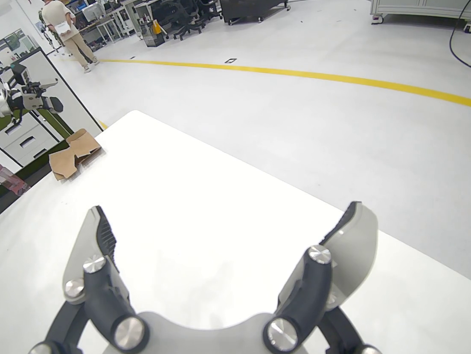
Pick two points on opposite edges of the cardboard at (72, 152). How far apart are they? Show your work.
Physical size ≈ 15.2 cm
Opposite edges: (53, 172), (91, 135)
Size in the image = sqrt((91 - 53)^2 + (172 - 135)^2) = 53 px
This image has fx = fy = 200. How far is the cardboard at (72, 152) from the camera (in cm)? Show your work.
Distance from the camera = focal length * physical size / size in the image = 200 * 15.2 / 53 = 57.4 cm
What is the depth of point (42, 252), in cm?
42.2
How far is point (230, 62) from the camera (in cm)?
234.5
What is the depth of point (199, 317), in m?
0.261
